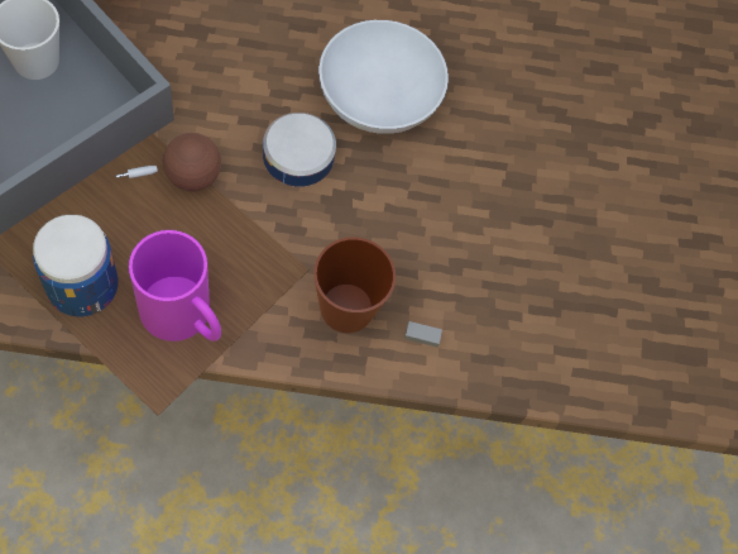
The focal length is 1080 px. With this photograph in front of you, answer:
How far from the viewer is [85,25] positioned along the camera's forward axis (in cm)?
129.4

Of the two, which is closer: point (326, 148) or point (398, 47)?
point (326, 148)

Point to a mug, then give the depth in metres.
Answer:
(172, 276), 1.194 metres

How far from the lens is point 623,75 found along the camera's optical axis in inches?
54.24

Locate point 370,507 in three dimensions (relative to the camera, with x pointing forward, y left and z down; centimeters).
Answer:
(173.7, -0.3, 36.9)

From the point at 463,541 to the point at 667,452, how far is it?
38.4cm

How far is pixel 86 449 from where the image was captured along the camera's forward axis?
1723mm

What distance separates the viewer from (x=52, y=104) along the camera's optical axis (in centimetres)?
126.9

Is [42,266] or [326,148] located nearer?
[42,266]

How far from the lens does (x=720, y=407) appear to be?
3.969 ft

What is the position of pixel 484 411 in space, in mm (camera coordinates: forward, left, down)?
(1179, -125, 146)

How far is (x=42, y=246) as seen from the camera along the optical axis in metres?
1.087

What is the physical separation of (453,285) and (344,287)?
12.5 cm

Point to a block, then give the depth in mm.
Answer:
(423, 334), 1193 mm

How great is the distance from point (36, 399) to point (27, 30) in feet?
2.279

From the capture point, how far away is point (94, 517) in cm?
168.2

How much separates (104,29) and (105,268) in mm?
314

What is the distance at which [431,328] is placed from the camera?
1197mm
